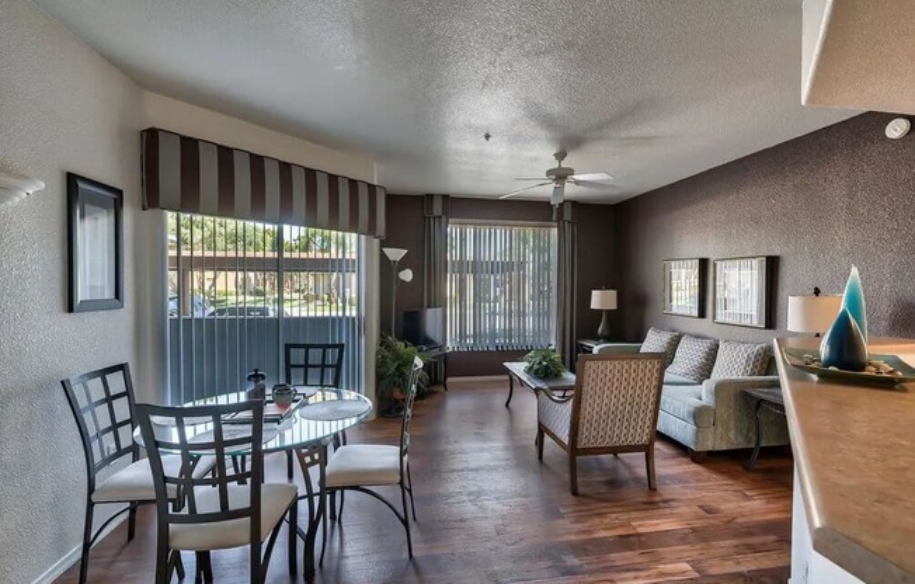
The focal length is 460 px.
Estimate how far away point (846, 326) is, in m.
1.39
